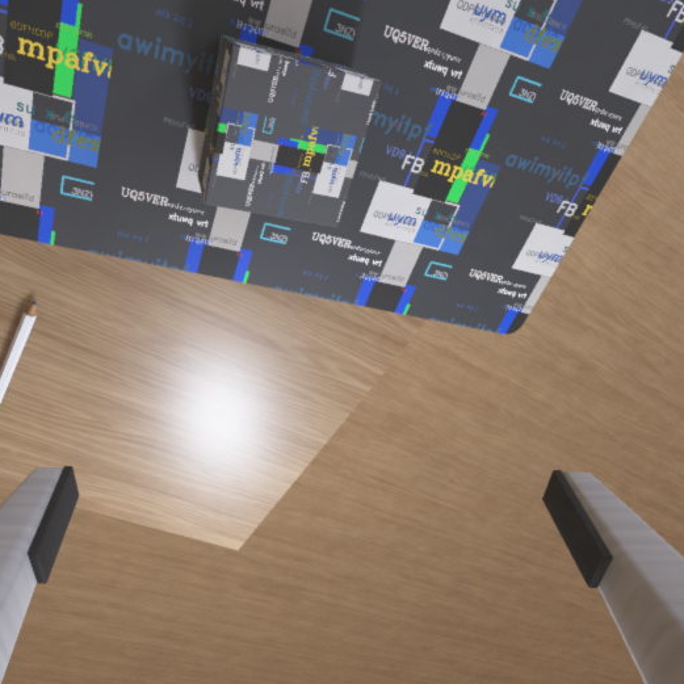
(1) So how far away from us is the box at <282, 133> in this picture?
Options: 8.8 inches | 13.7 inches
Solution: 13.7 inches
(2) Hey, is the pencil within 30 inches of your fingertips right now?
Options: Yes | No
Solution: Yes
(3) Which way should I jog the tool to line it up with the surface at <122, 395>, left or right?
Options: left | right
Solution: left
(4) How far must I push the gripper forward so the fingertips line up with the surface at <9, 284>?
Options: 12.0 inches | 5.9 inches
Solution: 12.0 inches
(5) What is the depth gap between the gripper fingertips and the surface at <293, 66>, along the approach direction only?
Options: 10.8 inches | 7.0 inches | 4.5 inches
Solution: 10.8 inches
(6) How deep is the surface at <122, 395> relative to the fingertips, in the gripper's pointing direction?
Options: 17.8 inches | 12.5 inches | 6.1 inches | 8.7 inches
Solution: 12.5 inches
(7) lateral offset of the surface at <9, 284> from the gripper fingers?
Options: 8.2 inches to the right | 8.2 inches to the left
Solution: 8.2 inches to the left
